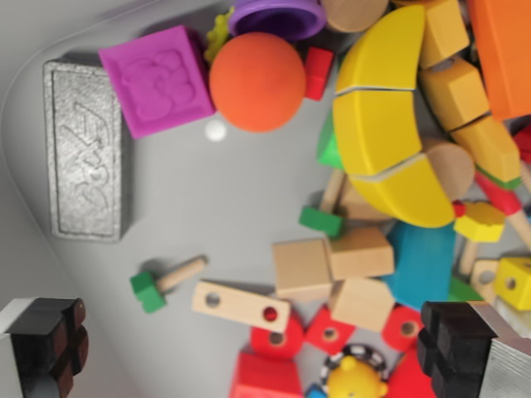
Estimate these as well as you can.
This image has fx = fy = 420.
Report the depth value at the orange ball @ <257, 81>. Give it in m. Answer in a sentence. Measured from the camera, the orange ball @ <257, 81> is 0.237 m away.
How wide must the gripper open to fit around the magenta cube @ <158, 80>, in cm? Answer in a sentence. The width of the magenta cube @ <158, 80> is 5.6 cm.
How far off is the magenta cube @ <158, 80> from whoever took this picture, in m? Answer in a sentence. Seen from the camera, the magenta cube @ <158, 80> lies at a depth of 0.248 m.
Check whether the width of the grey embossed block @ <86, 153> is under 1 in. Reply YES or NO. NO
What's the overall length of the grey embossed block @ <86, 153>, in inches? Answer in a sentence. The object referred to as the grey embossed block @ <86, 153> is roughly 4.8 in long.
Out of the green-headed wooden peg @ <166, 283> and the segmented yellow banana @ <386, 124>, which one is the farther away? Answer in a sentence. In this photo, of the green-headed wooden peg @ <166, 283> and the segmented yellow banana @ <386, 124>, the more distant one is the green-headed wooden peg.
